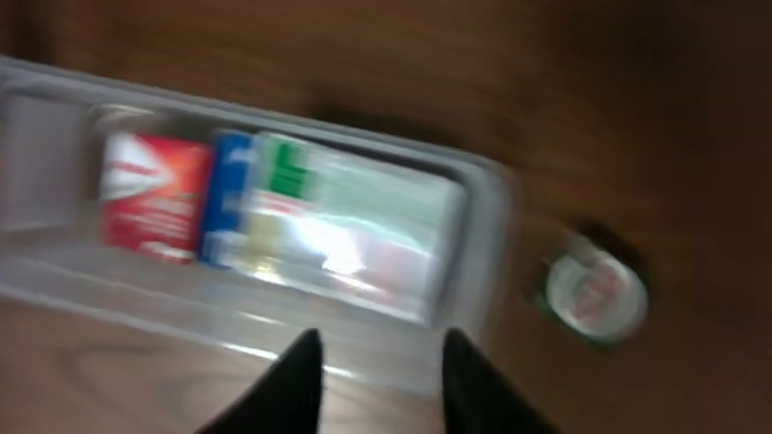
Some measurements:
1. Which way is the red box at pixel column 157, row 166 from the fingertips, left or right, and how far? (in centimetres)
15.6 centimetres left, more or less.
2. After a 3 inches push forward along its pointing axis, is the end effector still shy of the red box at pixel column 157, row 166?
Yep.
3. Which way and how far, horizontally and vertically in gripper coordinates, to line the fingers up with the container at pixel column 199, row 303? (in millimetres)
It's 144 millimetres left and 117 millimetres down in the gripper's frame.
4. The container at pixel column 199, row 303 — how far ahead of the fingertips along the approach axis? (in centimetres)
Approx. 17.5 centimetres.
